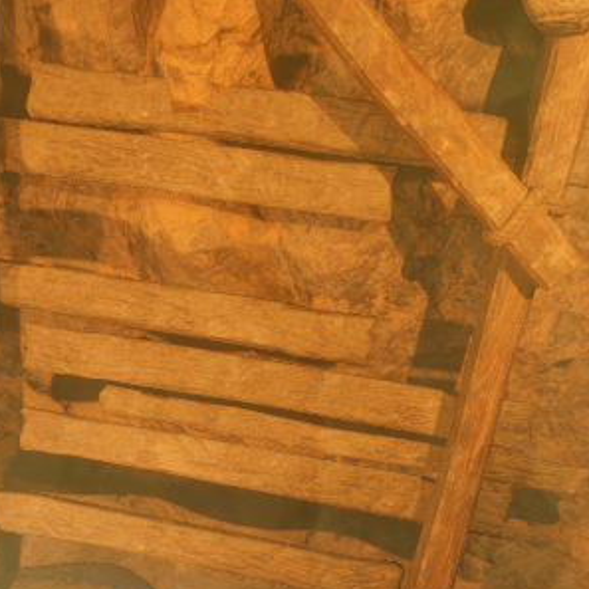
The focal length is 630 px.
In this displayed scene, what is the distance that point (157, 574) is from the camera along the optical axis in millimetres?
4303

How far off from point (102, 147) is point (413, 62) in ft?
4.94

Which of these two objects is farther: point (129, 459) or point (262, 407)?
point (262, 407)

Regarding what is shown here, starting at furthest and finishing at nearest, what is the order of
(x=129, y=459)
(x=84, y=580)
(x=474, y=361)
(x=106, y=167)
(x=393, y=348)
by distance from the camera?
(x=84, y=580), (x=393, y=348), (x=129, y=459), (x=106, y=167), (x=474, y=361)

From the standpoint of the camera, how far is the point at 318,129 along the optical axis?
10.1 feet

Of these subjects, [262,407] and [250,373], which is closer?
[250,373]

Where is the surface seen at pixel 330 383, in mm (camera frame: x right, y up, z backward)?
(173, -471, -3244)

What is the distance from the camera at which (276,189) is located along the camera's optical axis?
3118 mm

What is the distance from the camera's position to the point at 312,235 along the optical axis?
3.42 meters

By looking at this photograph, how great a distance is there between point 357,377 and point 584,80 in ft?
5.20

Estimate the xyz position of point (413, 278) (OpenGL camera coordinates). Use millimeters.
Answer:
(639, 66, -3588)

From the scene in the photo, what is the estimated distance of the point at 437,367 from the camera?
374 centimetres

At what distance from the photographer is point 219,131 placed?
3103mm

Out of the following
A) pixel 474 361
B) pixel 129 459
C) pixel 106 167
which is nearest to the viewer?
pixel 474 361

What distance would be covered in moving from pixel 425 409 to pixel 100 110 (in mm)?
2180

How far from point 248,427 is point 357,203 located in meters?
1.27

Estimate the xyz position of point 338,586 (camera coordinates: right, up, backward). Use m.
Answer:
(0.24, -1.62, -3.38)

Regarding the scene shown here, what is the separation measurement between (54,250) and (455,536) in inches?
107

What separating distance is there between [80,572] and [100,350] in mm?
1919

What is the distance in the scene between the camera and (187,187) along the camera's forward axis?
315cm

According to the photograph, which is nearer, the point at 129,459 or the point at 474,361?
the point at 474,361

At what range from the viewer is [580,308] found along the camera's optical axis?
350cm

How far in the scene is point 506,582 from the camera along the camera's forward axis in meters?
3.86
